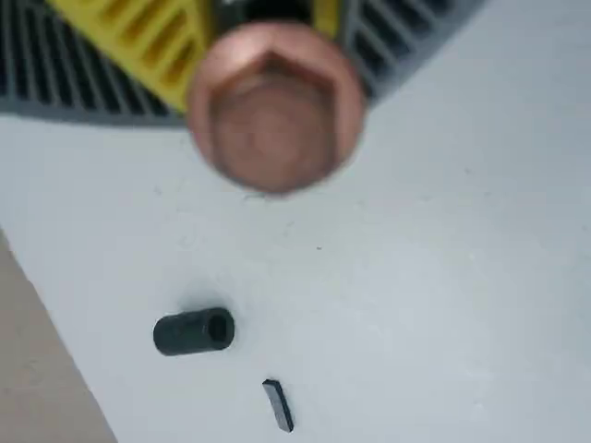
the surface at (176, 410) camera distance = 21 cm
